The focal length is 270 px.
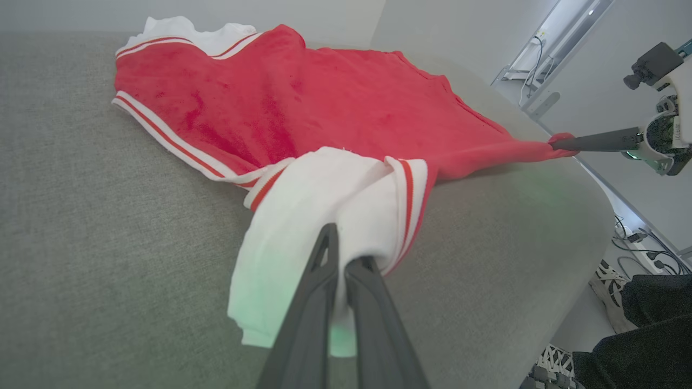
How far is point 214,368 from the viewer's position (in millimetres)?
130

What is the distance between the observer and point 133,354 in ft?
0.398

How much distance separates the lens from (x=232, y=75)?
0.786 ft

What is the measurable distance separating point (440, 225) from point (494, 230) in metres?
0.067

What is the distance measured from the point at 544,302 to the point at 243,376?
0.821 ft

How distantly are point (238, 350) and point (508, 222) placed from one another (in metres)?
0.270

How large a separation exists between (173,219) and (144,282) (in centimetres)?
3.9

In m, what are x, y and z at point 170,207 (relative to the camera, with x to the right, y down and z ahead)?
(-0.108, 0.001, 0.162)

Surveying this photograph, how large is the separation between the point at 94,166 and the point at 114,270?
0.074 meters

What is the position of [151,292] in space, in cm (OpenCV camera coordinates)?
(-10.2, 4.6, 13.6)

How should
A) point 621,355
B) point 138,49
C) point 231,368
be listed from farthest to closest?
point 621,355 → point 138,49 → point 231,368

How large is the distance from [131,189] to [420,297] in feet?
0.669

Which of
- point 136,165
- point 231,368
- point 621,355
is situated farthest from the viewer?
point 621,355

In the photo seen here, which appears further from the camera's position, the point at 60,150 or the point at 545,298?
the point at 545,298

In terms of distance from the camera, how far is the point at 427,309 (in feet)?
0.620

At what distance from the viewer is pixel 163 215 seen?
15.8 cm

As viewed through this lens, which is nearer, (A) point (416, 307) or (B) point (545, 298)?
(A) point (416, 307)

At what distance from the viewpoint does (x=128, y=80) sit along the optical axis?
0.201 m

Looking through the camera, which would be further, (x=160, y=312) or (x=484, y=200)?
(x=484, y=200)

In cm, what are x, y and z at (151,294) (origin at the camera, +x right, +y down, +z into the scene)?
(-10.2, 4.7, 13.6)

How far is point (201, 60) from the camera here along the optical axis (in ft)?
0.780

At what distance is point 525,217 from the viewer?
290mm

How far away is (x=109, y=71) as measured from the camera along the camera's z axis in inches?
8.40
